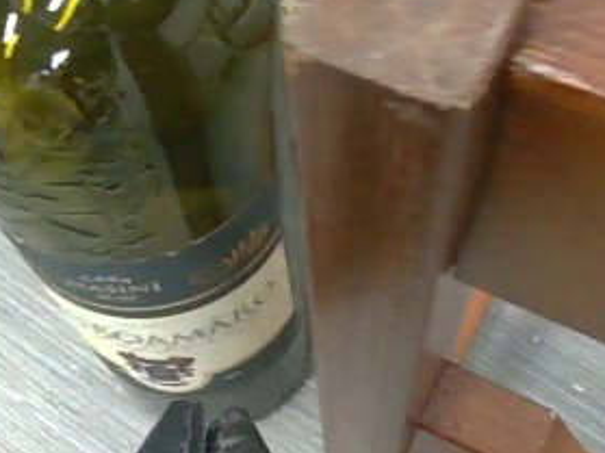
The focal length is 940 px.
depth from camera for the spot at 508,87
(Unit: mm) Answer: 81
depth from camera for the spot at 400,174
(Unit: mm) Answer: 85
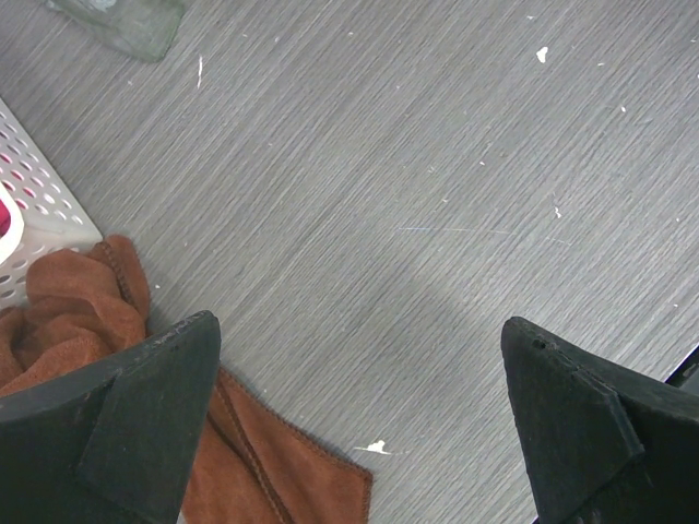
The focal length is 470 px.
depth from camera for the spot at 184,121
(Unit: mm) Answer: 348
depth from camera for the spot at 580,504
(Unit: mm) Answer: 89
